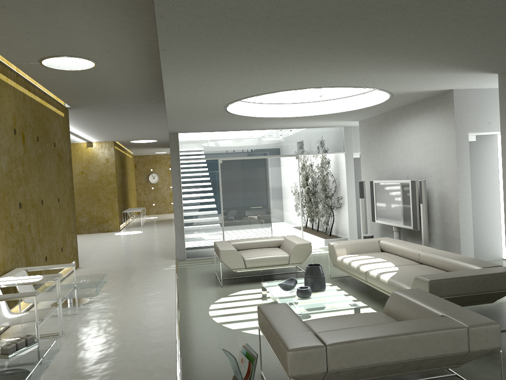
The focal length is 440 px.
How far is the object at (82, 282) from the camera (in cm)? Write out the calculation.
Edges: (76, 282), (89, 281)
Physical span ≈ 17.4 cm
Span in the image = √((89 − 76)² + (282 − 281)²) = 13 px
Distance = focal length × physical span / span in the image = 440 × 17.4 / 13 = 588.9 cm
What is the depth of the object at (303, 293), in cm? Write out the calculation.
Edges: (296, 292), (311, 292)
Physical span ≈ 17.8 cm
Span in the image = 311 − 296 = 15 px
Distance = focal length × physical span / span in the image = 440 × 17.8 / 15 = 522.1 cm
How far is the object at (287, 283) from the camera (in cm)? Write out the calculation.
Edges: (281, 288), (296, 279)
Physical span ≈ 22.6 cm
Span in the image = √((296 − 281)² + (288 − 279)²) = 17 px
Distance = focal length × physical span / span in the image = 440 × 22.6 / 17 = 584.9 cm
